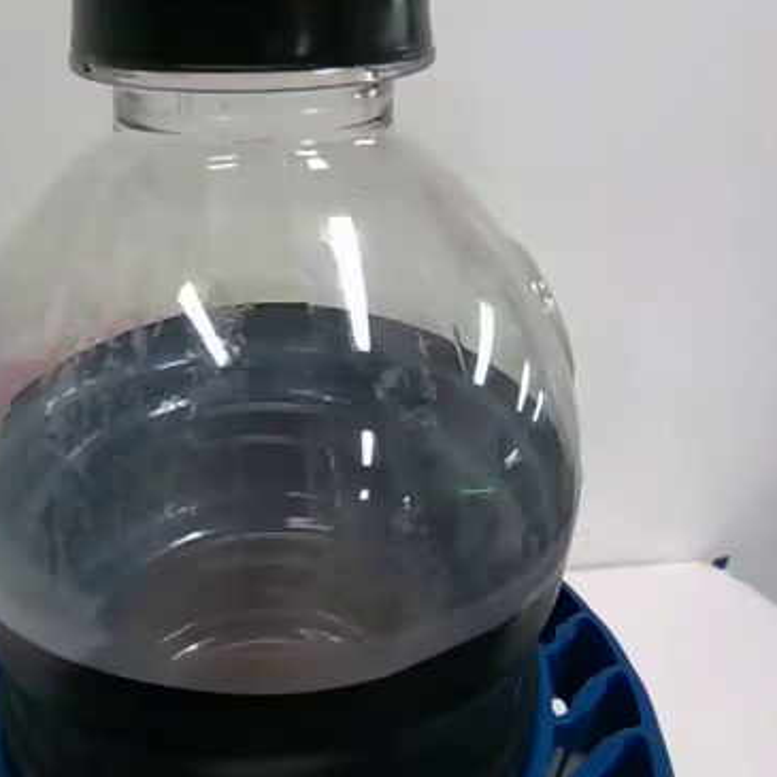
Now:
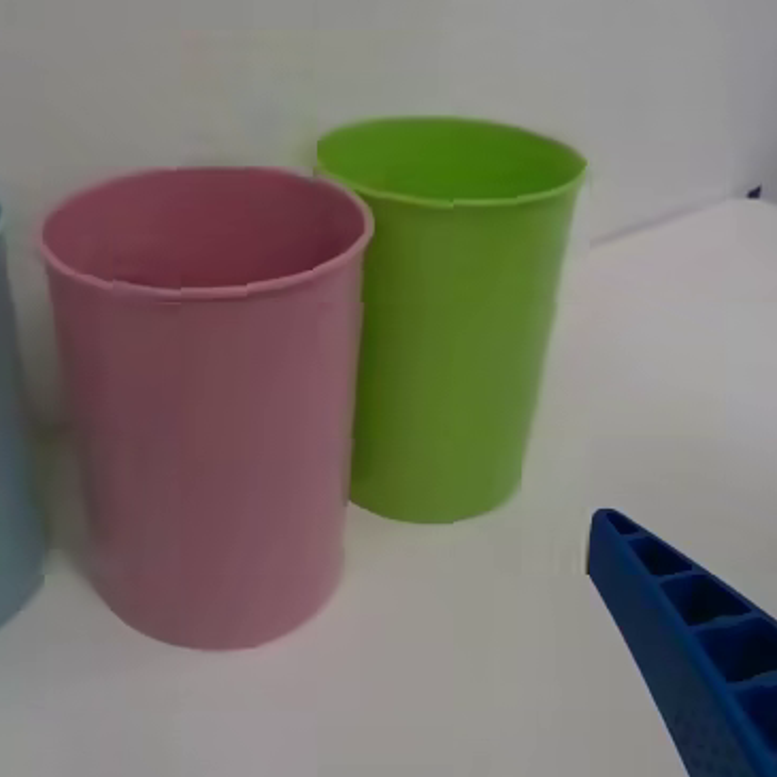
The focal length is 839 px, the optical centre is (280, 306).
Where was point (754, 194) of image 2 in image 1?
[720, 564]
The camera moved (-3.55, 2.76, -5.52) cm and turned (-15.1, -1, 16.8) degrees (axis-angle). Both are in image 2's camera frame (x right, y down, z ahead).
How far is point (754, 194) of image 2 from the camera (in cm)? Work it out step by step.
Match in image 1: (720, 564)
Lens distortion: small
Without the rotation = (720, 564) rotated by (15.1, 1, -16.8) degrees = (751, 203)
Shift in y = 203 - 194 = 9 px, too small to triangulate
Depth by eye ≈ 104.2 cm
